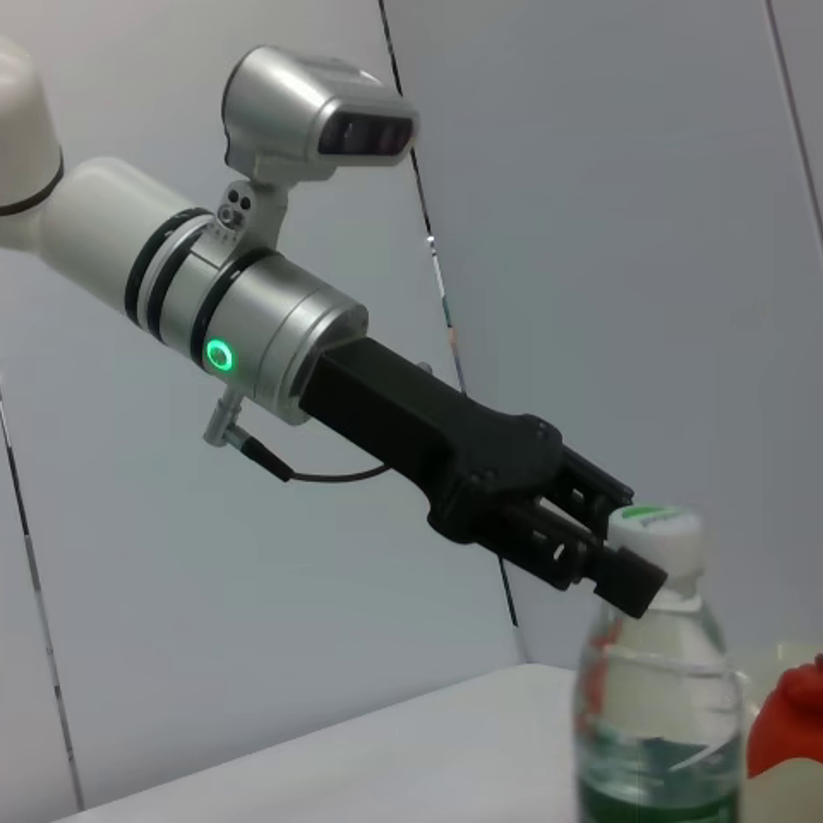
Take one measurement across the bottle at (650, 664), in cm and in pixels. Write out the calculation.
Real span ≈ 5.8 cm
Opposite edges: (580, 664), (727, 664)
Span in the image = 727 − 580 = 147 px
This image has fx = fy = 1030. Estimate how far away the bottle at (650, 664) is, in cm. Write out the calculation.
Distance from the camera = focal length × real span / span in the image = 1030 × 5.8 / 147 = 40.6 cm
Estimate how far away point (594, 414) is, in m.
0.823
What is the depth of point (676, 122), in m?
0.698
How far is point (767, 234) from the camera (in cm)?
64.8
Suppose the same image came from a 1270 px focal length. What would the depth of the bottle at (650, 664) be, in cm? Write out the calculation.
Distance from the camera = focal length × real span / span in the image = 1270 × 5.8 / 147 = 50.1 cm
